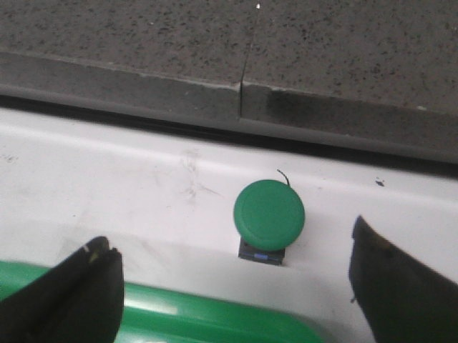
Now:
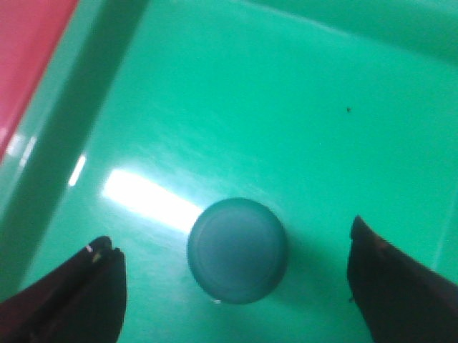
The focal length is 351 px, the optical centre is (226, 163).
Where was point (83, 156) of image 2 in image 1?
out of view
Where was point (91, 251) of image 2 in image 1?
on the gripper
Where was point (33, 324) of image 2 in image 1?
on the gripper
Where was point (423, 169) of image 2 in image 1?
out of view
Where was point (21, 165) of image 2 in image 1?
out of view
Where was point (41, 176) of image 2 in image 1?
out of view
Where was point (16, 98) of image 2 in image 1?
out of view
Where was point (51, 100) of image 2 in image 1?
out of view
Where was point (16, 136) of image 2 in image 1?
out of view
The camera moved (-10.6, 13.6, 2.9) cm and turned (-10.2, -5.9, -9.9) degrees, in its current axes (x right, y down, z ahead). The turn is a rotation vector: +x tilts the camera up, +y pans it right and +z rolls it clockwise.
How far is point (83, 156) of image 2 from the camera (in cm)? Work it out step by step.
Same point in image 1: out of view, so can't triangulate
Depth by eye ≈ 21.6 cm
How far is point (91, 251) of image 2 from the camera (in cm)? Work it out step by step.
Same point in image 1: it moves with the camera, so can't triangulate
Depth by eye ≈ 10.0 cm
